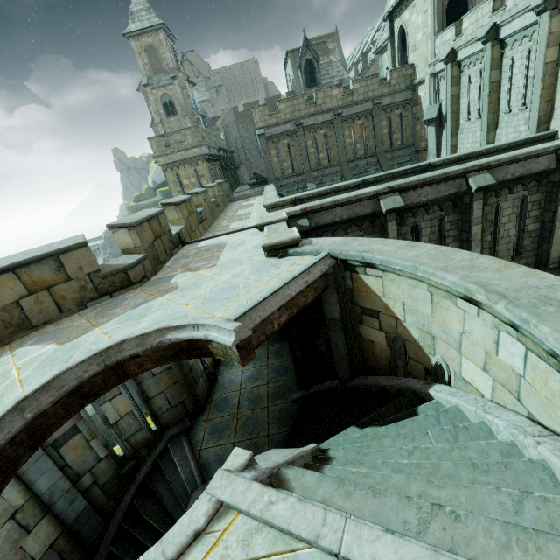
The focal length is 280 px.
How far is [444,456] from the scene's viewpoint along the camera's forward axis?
2.82 m

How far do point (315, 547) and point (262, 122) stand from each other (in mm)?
25680

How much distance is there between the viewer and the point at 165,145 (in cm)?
2216

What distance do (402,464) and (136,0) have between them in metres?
56.8

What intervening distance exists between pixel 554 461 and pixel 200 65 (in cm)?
9228

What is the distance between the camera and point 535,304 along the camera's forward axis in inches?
111

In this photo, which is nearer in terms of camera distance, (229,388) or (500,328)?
(500,328)

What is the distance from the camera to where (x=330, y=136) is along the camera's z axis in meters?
23.7

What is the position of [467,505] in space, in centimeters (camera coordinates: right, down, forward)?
(134, 161, 200)

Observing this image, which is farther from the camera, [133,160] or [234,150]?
[133,160]

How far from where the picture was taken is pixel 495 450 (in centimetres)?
276

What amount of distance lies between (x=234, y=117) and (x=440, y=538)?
4756cm

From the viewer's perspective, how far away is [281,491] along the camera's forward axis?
2010mm

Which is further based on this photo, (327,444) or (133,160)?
(133,160)

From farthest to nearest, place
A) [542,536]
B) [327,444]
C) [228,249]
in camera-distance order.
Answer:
1. [228,249]
2. [327,444]
3. [542,536]

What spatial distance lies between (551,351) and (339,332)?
381 centimetres

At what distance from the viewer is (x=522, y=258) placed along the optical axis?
11828mm

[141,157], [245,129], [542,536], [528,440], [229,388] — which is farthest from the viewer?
[141,157]

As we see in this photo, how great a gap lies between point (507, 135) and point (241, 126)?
3537 centimetres

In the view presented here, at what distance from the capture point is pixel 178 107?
40812mm

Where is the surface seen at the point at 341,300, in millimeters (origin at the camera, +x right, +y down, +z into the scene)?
(1301, 434, 5906)

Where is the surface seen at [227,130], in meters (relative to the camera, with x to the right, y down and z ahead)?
(-7.77, -22.26, 41.78)

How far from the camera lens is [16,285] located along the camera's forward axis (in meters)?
5.55
